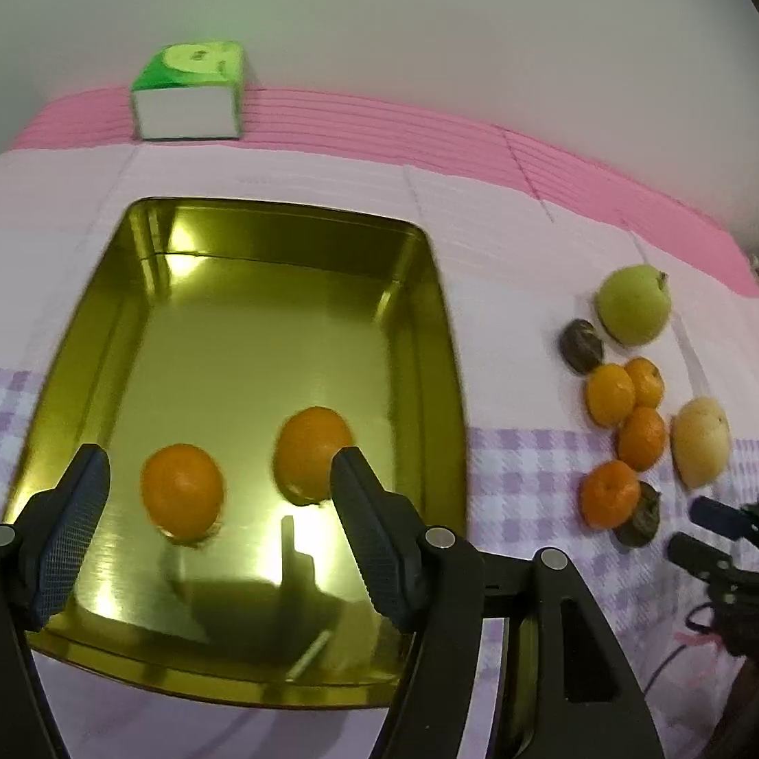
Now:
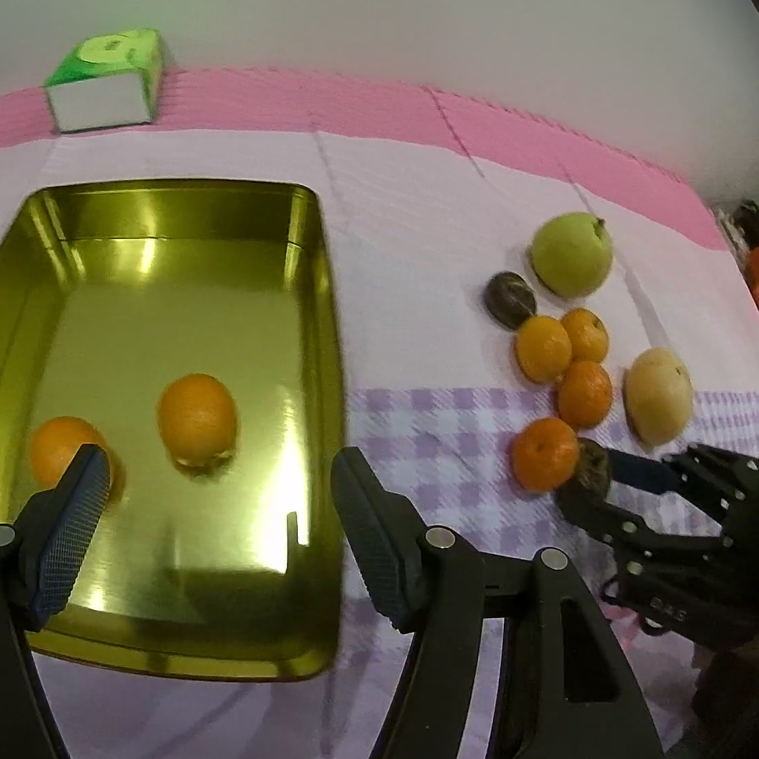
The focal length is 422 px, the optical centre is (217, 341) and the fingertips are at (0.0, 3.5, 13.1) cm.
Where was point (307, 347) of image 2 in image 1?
[399, 382]
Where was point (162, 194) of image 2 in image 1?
[265, 217]
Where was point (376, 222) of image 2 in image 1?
[463, 261]
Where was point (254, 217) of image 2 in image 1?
[356, 249]
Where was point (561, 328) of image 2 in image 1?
[626, 375]
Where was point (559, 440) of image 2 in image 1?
[624, 482]
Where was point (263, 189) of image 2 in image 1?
[369, 223]
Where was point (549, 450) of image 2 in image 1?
[615, 491]
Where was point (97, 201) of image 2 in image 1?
[197, 216]
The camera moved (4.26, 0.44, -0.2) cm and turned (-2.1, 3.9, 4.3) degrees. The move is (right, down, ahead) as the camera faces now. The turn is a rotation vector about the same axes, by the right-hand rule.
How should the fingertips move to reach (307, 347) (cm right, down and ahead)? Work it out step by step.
In image 1: (399, 382)
Lens distortion: too large to triangulate
Depth by eye ≈ 22.2 cm
Right of the camera = (x − centre x) × depth ÷ focal length = (307 − 217) × 22.2 ÷ 422 = 4.7 cm
Down from the camera = (y − centre y) × depth ÷ focal length = (347 − 341) × 22.2 ÷ 422 = 0.3 cm
Offset = (right, down, depth) − fingertips = (4.7, 0.3, 22.2) − (0.0, 3.5, 13.1) = (4.7, -3.2, 9.1) cm
Between the fingers? no
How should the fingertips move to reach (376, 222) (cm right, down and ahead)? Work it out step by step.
In image 1: (463, 261)
Lens distortion: too large to triangulate
Depth by eye ≈ 27.2 cm
Right of the camera ≈ 11.1 cm
Down from the camera ≈ -8.3 cm
Offset = (right, down, depth) − fingertips = (11.1, -8.3, 27.2) − (0.0, 3.5, 13.1) = (11.1, -11.8, 14.1) cm
Between the fingers? no
